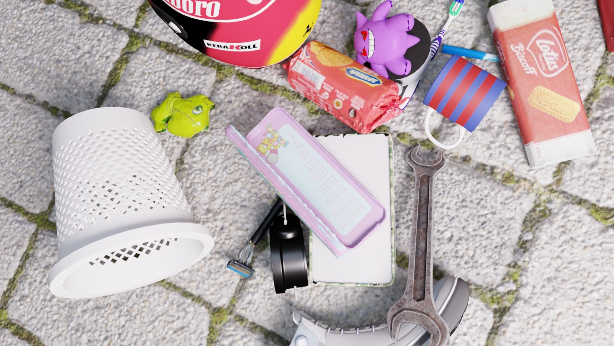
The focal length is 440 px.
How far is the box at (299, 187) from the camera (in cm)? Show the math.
Opposite edges: (227, 126), (345, 253)
Physical size across the view ≈ 21.3 cm
Size in the image = sqrt((345 - 227)^2 + (253 - 126)^2) = 173 px
Depth = focal length * physical size / size in the image = 440 * 21.3 / 173 = 54.2 cm
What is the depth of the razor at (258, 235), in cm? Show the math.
Opposite edges: (284, 203), (231, 270)
Physical size across the view ≈ 12.1 cm
Size in the image = sqrt((284 - 231)^2 + (270 - 203)^2) = 85 px
Depth = focal length * physical size / size in the image = 440 * 12.1 / 85 = 62.6 cm
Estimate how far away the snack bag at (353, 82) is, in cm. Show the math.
Opposite edges: (294, 54), (393, 118)
Physical size across the view ≈ 15.7 cm
Size in the image = sqrt((393 - 294)^2 + (118 - 54)^2) = 118 px
Depth = focal length * physical size / size in the image = 440 * 15.7 / 118 = 58.5 cm
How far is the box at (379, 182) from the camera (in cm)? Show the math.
Opposite edges: (352, 134), (352, 286)
Physical size across the view ≈ 20.5 cm
Size in the image = 286 - 134 = 152 px
Depth = focal length * physical size / size in the image = 440 * 20.5 / 152 = 59.3 cm
